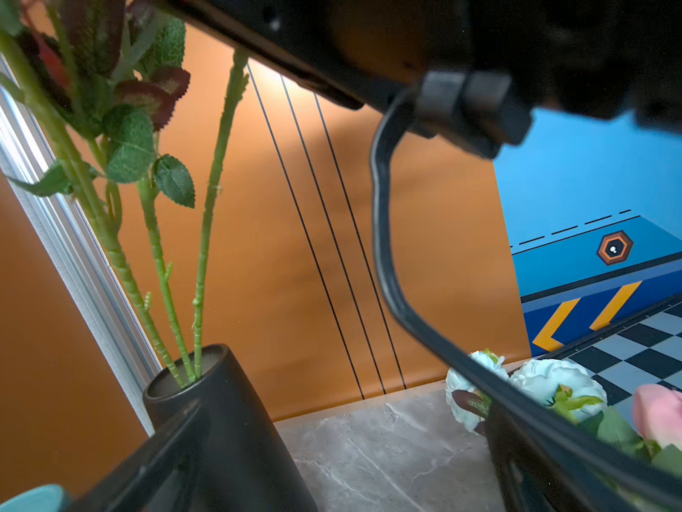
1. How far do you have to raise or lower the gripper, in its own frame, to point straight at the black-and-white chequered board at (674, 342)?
down 14.0 centimeters
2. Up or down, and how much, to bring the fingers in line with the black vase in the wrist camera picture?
down 15.4 centimeters
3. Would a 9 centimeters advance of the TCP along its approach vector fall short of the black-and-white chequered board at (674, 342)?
yes
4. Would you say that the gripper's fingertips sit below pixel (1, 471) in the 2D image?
no
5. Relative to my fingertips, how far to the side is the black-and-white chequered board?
right 36.2 centimeters
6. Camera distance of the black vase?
21.8 centimeters
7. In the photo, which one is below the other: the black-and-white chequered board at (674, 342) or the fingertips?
the fingertips
